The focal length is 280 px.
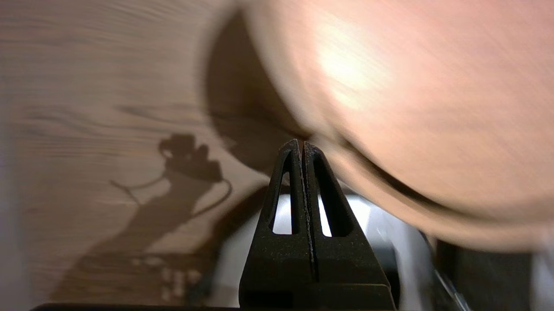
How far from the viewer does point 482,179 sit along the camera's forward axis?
222 mm

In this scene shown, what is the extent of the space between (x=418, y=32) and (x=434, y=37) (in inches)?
0.49

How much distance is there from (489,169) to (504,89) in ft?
0.21

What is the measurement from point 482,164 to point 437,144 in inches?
1.75

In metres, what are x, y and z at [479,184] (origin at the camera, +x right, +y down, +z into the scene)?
(0.160, 0.018, 0.222)

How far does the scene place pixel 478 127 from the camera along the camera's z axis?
0.706 ft

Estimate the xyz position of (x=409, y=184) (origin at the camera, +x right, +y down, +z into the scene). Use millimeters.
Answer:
(100, 17, 213)

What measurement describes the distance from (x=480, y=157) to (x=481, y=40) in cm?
8.8

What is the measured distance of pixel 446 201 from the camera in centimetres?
21.7

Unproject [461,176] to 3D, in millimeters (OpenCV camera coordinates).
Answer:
(144, 11, 219)

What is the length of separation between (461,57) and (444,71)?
0.02m

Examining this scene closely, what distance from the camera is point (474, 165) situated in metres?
0.22

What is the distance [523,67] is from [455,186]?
0.346ft

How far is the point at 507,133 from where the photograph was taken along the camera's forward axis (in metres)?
0.22

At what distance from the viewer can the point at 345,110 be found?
19.9cm

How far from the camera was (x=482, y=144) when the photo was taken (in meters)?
0.22

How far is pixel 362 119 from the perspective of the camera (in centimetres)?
20.0

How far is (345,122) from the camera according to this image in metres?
0.20
